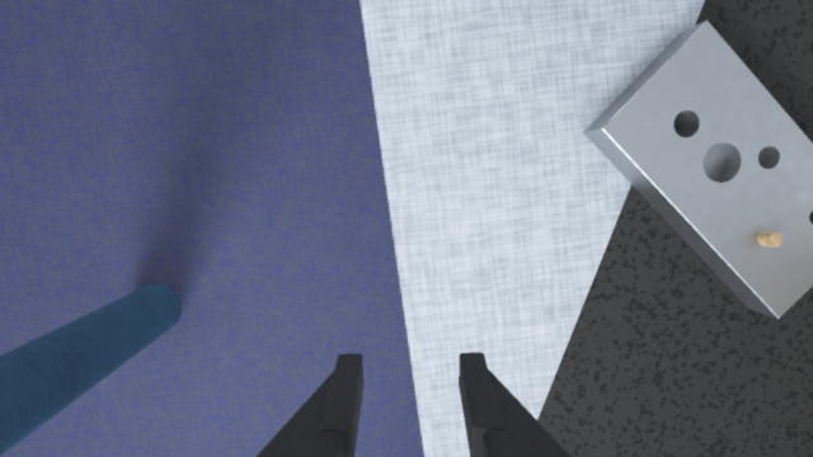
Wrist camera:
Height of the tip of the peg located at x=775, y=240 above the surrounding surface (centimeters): 0.6 cm
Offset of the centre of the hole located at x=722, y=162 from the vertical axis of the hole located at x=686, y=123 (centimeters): 2.5 cm
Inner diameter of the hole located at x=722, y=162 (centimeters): 1.8 cm
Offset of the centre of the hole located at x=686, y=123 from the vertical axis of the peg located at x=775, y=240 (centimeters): 6.8 cm
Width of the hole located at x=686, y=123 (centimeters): 1.2 cm
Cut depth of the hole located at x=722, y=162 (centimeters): 1.0 cm
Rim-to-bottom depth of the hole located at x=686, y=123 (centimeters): 1.6 cm
